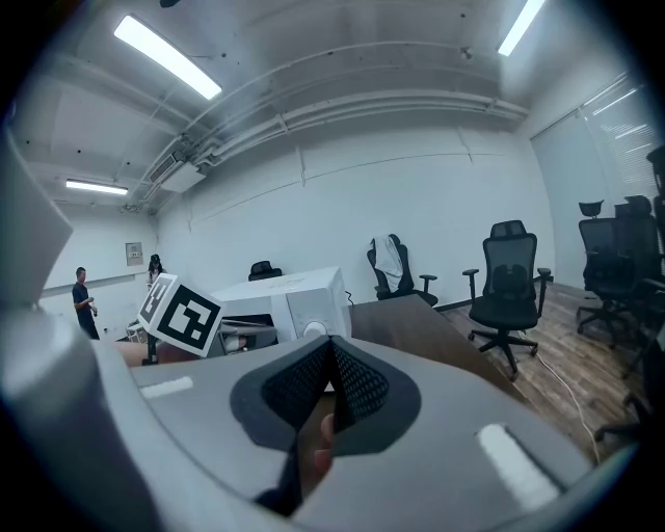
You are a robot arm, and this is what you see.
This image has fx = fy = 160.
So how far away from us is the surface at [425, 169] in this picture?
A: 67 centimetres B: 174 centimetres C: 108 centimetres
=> B
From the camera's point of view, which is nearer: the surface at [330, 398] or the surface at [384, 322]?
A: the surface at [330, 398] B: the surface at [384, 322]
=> A
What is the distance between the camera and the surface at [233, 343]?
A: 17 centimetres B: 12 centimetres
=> A
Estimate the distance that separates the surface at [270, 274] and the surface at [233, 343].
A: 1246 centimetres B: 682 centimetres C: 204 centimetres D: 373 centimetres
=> C
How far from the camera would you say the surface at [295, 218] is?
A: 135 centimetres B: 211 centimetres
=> B
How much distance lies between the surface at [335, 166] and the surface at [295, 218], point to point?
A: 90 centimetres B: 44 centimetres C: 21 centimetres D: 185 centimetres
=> A
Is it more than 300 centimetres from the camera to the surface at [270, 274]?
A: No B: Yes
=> A
